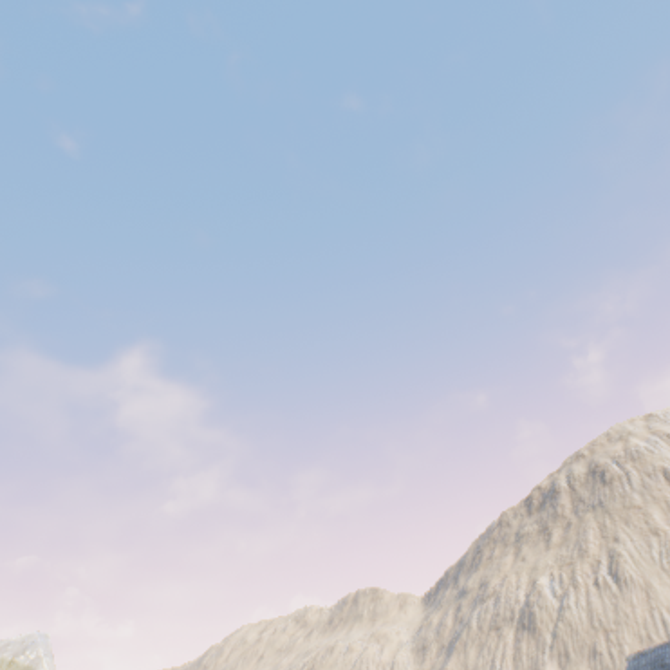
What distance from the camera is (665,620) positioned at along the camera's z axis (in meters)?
63.6

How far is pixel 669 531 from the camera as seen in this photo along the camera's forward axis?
75998mm

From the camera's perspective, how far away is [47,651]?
25.4 meters

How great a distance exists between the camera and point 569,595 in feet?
250

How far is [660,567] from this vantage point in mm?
71795

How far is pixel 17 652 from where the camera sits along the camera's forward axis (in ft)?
81.7

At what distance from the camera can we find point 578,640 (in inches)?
2727

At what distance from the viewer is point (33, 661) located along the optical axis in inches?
974

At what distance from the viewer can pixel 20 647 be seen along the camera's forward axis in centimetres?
2513
